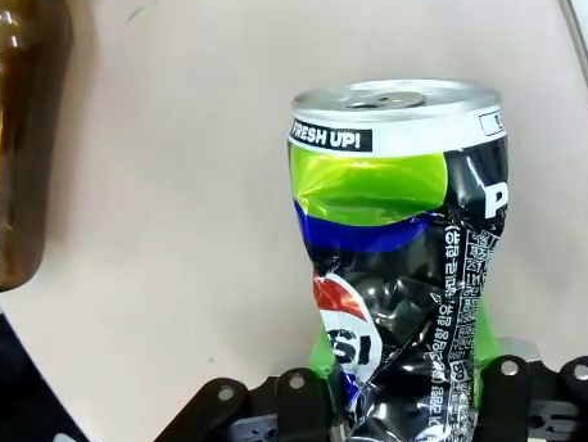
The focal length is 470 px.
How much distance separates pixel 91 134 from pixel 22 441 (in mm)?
573

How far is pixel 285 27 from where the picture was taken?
14.1cm

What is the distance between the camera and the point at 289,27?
0.462 ft

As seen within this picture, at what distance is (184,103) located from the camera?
15.8 cm

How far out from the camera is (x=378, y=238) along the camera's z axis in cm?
9.8

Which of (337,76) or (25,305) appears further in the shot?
(25,305)

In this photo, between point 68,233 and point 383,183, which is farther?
point 68,233

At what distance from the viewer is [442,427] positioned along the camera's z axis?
0.107 meters

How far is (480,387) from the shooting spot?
0.100m

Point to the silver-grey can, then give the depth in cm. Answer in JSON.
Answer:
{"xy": [403, 256], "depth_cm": 9.9}

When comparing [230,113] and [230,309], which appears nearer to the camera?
[230,113]

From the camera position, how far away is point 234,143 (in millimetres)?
159

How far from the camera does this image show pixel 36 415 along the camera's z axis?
1.839 ft

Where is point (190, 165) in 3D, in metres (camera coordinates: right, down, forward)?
(-0.038, -0.020, 0.166)

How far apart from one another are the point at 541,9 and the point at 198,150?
0.414 ft

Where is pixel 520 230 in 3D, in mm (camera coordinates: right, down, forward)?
(78, 4, 148)

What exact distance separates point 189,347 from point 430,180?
14.5cm

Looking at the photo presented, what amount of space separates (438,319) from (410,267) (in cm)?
1.5
